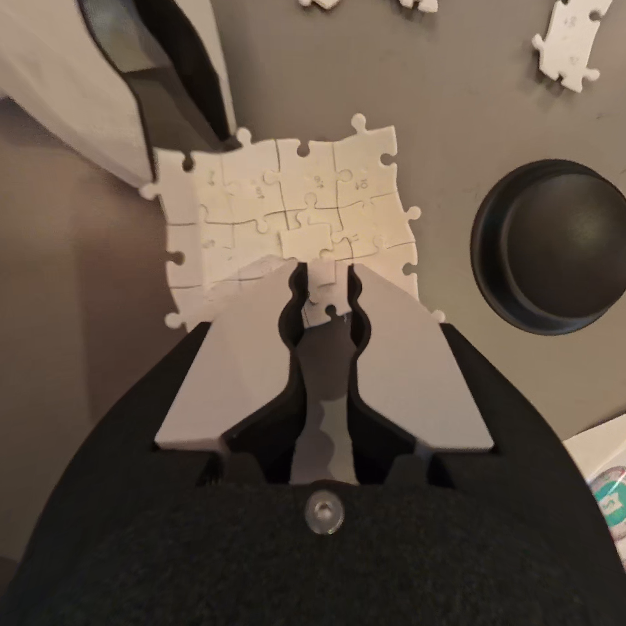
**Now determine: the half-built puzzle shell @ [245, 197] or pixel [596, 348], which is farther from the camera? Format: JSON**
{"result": "pixel [596, 348]"}

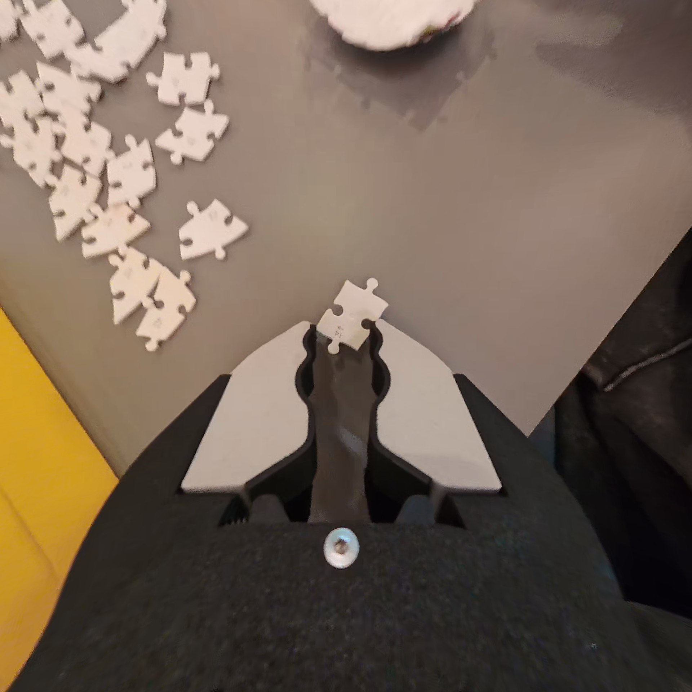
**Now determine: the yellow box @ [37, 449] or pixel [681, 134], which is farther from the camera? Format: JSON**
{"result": "pixel [681, 134]"}

